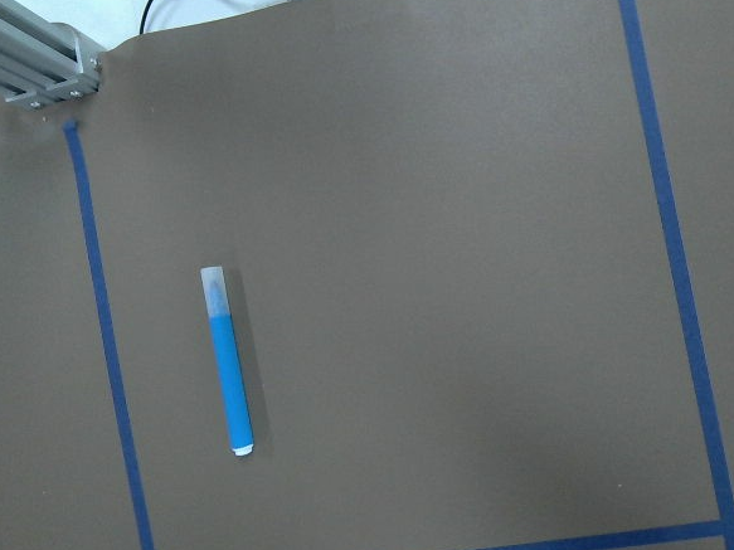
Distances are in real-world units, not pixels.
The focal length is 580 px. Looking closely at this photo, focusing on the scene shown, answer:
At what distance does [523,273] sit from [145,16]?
1.399 feet

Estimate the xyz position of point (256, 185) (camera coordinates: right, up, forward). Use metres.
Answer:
(-0.079, 0.064, 0.418)

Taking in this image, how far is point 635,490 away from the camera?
0.37 metres

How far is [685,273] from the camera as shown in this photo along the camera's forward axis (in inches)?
14.45

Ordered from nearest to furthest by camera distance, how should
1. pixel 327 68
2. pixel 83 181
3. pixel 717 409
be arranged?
pixel 717 409, pixel 327 68, pixel 83 181

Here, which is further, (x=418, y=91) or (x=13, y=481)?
(x=13, y=481)

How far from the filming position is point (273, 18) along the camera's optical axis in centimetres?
41.7

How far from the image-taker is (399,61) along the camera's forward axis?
1.319 feet

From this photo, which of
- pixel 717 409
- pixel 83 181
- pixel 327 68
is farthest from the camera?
pixel 83 181

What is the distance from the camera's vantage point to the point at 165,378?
1.395ft

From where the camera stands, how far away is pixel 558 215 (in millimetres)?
382

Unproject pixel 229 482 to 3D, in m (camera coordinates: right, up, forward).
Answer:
(-0.098, -0.149, 0.416)

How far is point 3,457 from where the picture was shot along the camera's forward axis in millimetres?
448

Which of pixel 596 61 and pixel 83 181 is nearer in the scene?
pixel 596 61

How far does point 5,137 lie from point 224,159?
18.0 centimetres

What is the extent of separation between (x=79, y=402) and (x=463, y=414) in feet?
0.93

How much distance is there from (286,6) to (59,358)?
0.31 m

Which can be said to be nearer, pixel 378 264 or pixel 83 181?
pixel 378 264

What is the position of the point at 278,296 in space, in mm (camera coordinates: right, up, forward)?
(-62, -15, 413)

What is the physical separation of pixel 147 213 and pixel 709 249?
386mm

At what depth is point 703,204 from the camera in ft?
1.20

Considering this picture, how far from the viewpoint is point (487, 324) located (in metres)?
0.39

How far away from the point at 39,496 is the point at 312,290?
0.27 meters
